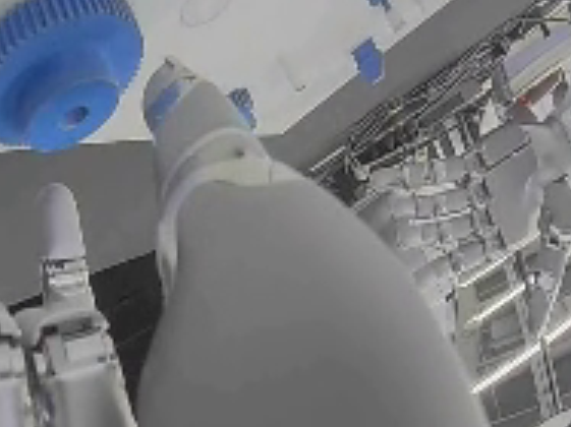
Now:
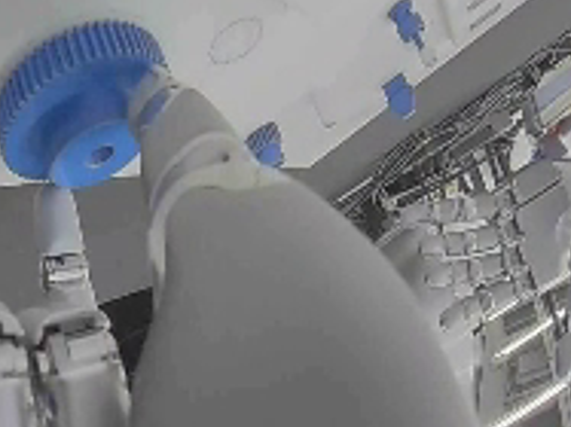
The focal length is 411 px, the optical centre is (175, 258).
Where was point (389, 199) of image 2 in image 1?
[361, 168]
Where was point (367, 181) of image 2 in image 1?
[340, 149]
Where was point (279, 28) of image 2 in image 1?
out of view
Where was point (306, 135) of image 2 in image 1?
[278, 100]
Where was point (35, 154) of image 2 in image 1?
[10, 117]
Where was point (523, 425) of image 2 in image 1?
[497, 389]
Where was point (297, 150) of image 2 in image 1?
[270, 116]
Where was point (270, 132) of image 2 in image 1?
[242, 97]
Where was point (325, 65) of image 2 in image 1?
[294, 28]
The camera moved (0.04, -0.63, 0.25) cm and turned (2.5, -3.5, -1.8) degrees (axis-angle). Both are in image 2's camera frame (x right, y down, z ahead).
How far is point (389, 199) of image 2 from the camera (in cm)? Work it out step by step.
Match in image 1: (361, 168)
Lens distortion: too large to triangulate
Depth ≈ 72.8 cm
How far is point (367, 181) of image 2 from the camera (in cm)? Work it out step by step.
Match in image 1: (340, 149)
Lens distortion: too large to triangulate
Depth ≈ 70.3 cm
